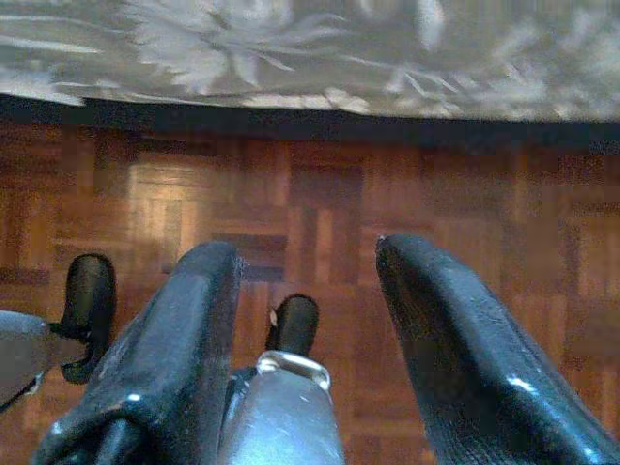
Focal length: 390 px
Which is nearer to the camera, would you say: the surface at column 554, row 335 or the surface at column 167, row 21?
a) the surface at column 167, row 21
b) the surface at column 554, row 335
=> a)
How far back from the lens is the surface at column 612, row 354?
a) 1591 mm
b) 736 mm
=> b)
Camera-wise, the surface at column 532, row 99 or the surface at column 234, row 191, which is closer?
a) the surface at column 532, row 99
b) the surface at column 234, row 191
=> a)
